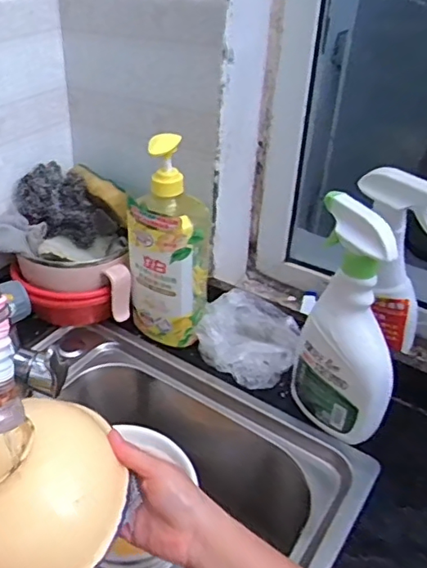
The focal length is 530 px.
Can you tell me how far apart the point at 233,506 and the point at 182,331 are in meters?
0.22

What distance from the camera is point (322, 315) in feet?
1.83

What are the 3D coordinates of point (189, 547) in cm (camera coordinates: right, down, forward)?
(-2.2, 20.7, 43.7)

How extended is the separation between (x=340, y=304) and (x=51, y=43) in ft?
1.62

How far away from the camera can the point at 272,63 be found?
662 millimetres

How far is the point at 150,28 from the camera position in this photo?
608mm

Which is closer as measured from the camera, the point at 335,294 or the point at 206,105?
the point at 335,294

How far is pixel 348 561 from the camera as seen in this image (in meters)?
0.49

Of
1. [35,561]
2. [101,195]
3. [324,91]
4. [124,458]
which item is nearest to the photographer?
[35,561]

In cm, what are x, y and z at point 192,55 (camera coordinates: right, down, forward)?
(-2.6, -26.1, 60.1)

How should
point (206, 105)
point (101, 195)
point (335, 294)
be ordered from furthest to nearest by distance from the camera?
point (101, 195) → point (206, 105) → point (335, 294)

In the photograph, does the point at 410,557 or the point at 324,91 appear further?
the point at 324,91

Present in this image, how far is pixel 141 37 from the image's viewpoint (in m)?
0.62

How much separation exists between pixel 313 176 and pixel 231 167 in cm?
66.5

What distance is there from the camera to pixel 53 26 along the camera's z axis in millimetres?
667

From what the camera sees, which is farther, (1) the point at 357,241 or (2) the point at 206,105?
(2) the point at 206,105

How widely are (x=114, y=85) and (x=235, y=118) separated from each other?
16.7 cm

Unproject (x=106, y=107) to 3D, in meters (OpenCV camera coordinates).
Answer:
(-0.147, -0.241, 0.701)

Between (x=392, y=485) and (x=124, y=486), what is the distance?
0.26 metres

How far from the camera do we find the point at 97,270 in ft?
2.17

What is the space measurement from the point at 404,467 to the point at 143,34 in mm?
548

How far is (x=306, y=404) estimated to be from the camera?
2.014 ft

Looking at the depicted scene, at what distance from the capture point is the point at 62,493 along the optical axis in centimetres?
43.8
